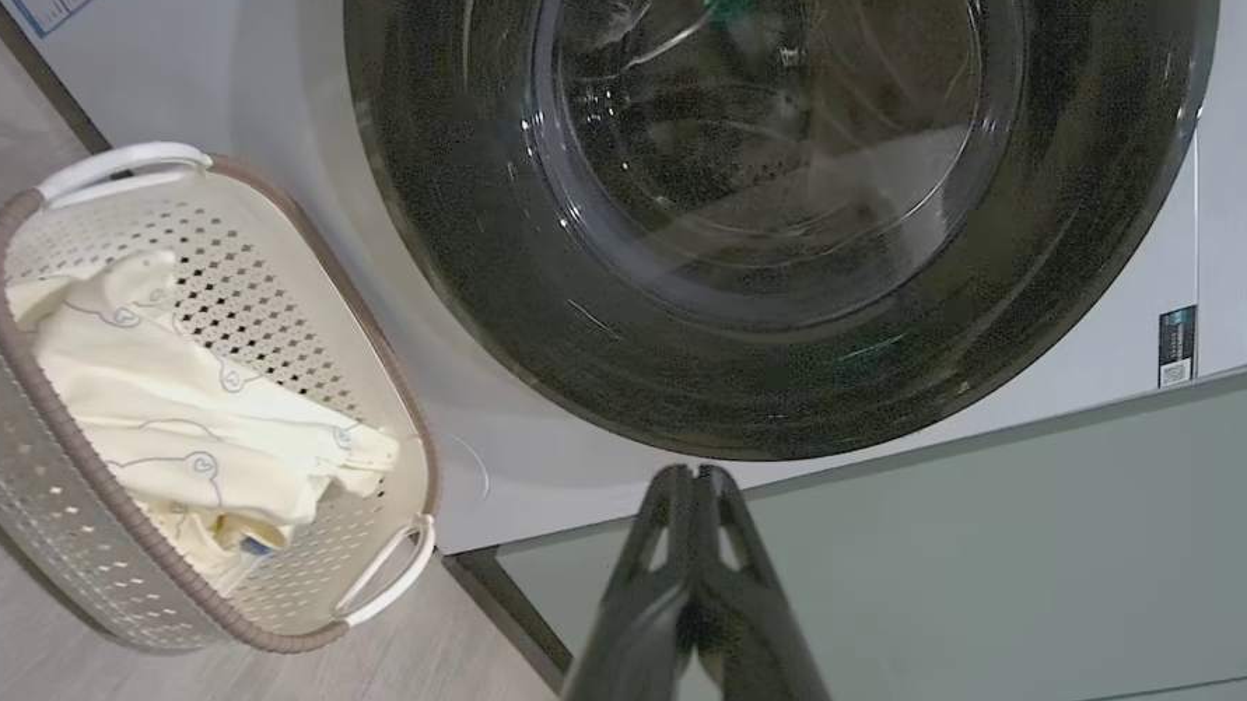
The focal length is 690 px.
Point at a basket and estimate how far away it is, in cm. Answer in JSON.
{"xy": [272, 307], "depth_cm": 49.5}
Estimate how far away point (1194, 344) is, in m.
0.476
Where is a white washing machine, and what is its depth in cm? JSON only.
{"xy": [801, 185], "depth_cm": 46.3}
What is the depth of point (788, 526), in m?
0.613
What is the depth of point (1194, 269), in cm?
44.4
